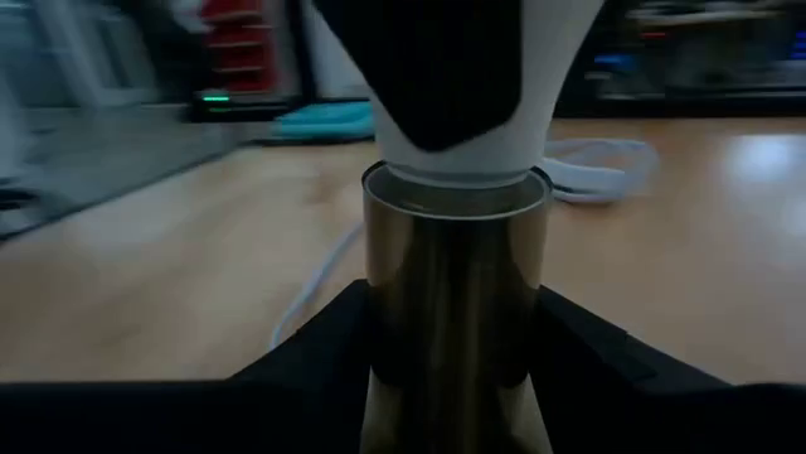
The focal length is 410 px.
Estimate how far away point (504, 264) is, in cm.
7.6
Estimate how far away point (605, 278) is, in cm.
19.0
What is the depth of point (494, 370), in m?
0.085
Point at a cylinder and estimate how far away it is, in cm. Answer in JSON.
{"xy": [455, 238], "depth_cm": 7.2}
